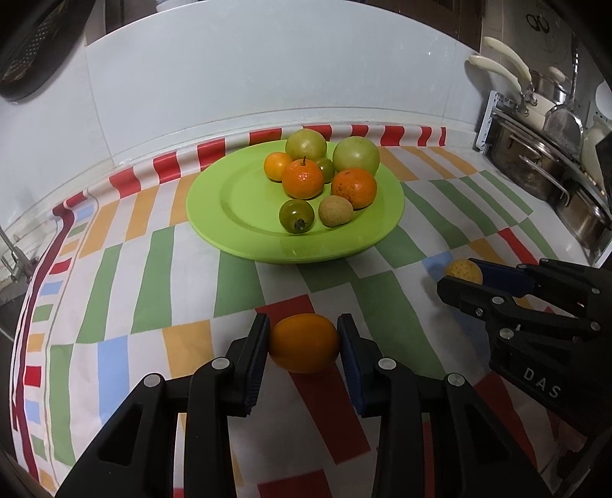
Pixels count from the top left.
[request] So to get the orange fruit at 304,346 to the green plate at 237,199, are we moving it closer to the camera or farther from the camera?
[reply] Farther
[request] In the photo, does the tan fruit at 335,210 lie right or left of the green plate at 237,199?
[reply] Right
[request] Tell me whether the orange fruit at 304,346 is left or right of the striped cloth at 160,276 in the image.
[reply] Right
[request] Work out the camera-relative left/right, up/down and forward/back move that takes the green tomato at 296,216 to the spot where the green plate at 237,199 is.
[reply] Left by 61 mm, up by 28 mm and forward by 47 mm
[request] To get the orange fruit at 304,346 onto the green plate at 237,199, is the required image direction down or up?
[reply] Up
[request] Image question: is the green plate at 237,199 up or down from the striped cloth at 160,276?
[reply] Up
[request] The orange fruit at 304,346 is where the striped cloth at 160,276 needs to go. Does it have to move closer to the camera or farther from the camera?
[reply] Closer
